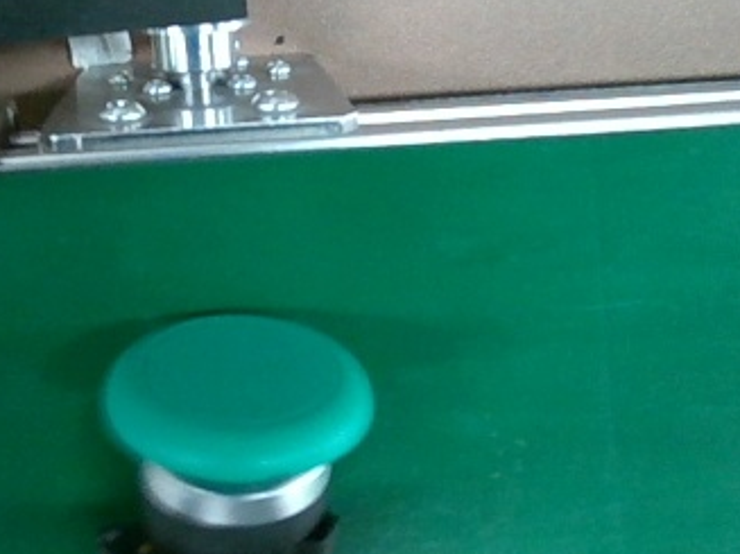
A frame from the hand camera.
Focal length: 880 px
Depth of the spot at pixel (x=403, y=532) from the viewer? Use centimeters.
Approximately 16.6 centimeters

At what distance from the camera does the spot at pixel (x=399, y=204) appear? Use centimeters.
Approximately 14.1 centimeters

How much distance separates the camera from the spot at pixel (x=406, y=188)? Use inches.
Approximately 5.5 inches

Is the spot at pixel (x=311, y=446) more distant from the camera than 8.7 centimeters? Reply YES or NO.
YES

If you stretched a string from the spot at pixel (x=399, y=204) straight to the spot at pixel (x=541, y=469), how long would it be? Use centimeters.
Approximately 6.1 centimeters

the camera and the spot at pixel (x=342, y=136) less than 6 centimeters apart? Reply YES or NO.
NO

